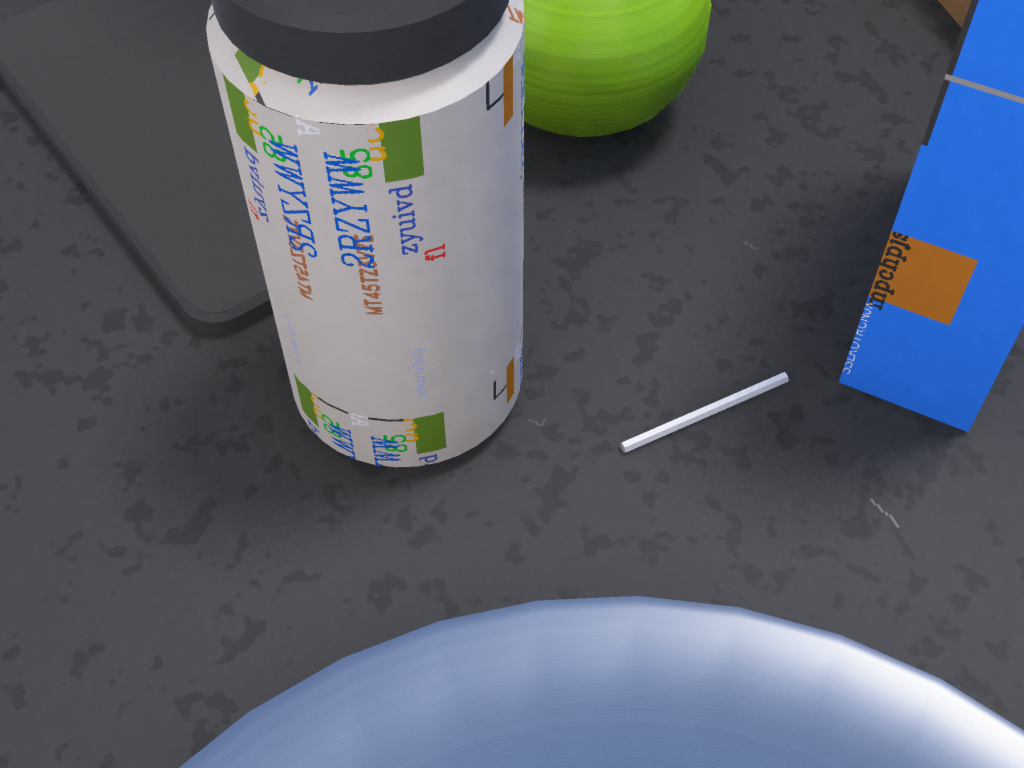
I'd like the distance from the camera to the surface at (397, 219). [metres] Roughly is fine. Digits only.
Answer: 0.25
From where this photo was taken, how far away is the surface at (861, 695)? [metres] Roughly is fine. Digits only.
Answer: 0.27
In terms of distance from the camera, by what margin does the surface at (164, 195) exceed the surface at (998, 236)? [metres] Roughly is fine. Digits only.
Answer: 0.09
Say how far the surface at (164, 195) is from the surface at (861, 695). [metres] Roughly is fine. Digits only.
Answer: 0.23
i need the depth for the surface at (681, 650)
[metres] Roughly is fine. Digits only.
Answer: 0.28
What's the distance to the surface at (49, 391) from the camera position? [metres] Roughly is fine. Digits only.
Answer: 0.34
